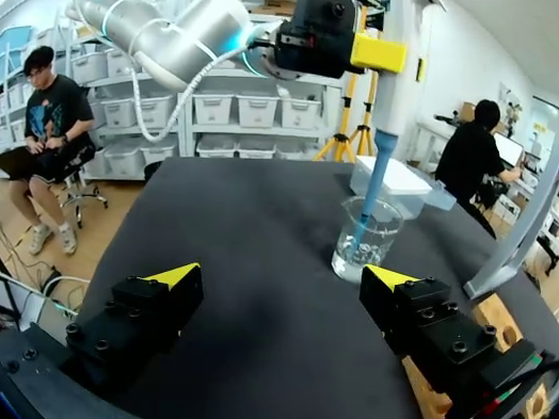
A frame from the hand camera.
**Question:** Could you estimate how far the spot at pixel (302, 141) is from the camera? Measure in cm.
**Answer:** 191.3 centimeters.

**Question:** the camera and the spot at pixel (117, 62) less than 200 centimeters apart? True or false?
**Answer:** True

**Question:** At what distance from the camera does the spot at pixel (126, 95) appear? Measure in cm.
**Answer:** I'd say 147.4 centimeters.

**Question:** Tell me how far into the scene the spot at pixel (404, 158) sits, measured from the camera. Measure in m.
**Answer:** Its depth is about 2.409 meters.

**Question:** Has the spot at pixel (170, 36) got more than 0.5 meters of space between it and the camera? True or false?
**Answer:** False

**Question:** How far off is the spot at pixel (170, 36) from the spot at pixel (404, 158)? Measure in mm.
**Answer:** The distance is about 2793 millimeters.

